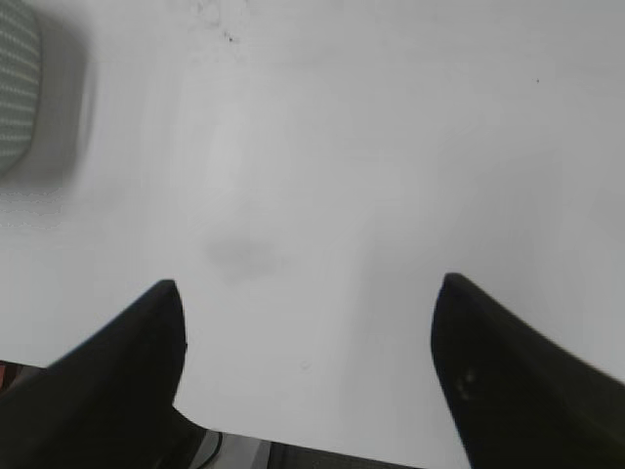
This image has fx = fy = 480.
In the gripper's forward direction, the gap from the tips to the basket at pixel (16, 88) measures 0.243 meters.
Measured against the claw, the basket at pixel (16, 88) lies left.
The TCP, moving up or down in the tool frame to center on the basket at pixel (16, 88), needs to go 0.016 meters up.
